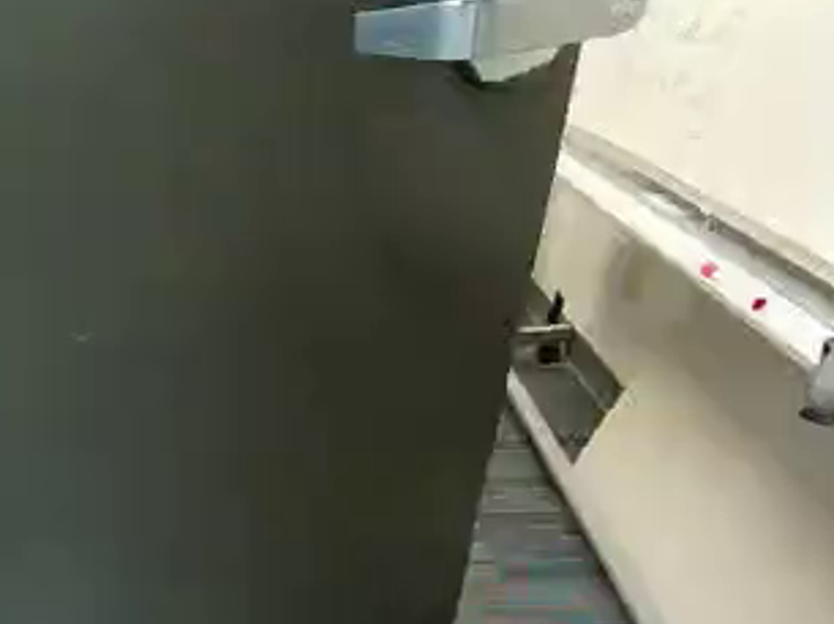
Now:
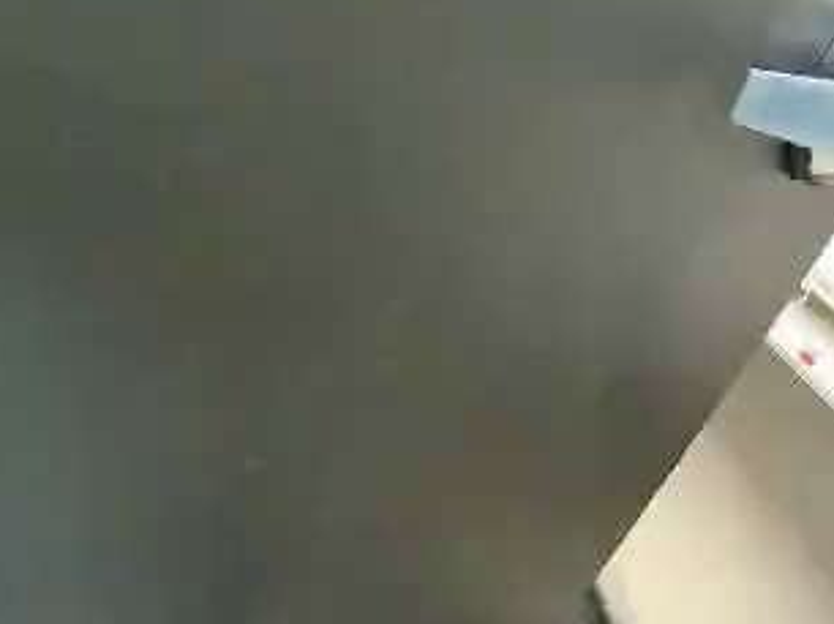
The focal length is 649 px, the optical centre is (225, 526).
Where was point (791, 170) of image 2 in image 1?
[476, 85]
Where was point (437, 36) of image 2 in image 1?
[108, 23]
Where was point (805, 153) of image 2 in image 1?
[471, 67]
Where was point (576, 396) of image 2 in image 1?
[361, 279]
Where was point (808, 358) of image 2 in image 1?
[707, 272]
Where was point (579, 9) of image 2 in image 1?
out of view
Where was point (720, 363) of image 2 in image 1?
[507, 248]
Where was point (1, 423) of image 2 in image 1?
out of view
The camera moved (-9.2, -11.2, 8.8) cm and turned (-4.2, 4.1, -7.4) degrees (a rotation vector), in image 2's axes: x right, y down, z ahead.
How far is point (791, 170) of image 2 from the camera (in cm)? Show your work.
Match in image 1: (476, 85)
Lens distortion: too large to triangulate
Depth by eye ~ 27.3 cm
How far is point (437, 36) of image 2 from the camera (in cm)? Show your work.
Match in image 1: (108, 23)
Lens distortion: small
Corrected for the turn = (108, 23) rotated by (4.2, -4.1, 7.4) degrees = (125, -80)
Disparity in x = 125 - 437 = -312 px
Pixels from centre = 125 - 225 = -100 px
Depth = (focal length * move right - pixels from centre * move ahead) / disparity = (649 * (-9.2) - (-100) * 8.8) / (-312) = (-5970.8 - (-880)) / (-312) = -5090.8 / (-312) = 16.3 cm
